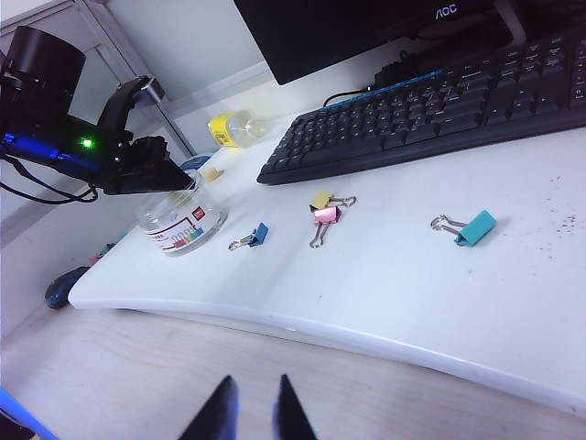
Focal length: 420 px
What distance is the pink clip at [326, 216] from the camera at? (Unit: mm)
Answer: 401
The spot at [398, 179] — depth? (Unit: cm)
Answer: 40.3
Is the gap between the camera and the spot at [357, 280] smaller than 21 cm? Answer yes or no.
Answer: no
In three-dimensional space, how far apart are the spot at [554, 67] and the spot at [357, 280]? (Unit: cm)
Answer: 26.1
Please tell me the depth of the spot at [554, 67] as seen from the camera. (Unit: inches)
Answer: 14.5
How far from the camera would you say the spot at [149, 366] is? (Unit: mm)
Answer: 434
